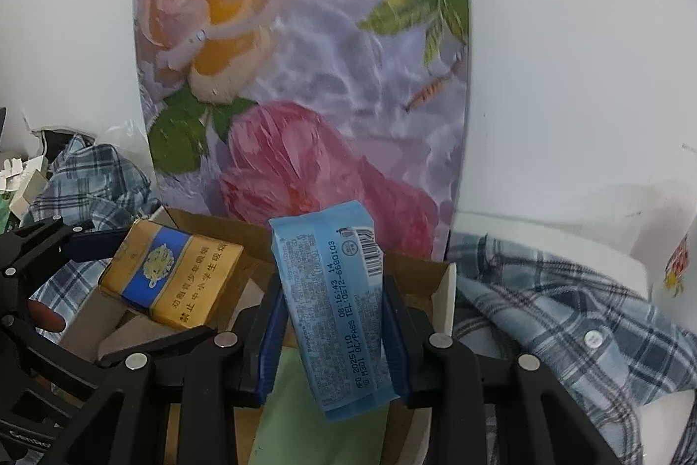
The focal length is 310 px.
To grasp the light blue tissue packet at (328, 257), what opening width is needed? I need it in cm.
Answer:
3.2 centimeters
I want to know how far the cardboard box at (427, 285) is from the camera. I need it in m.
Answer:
0.179 meters
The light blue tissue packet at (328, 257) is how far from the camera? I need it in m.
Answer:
0.104 meters
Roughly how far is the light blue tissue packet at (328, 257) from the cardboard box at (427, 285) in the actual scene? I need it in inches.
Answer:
4.0 inches
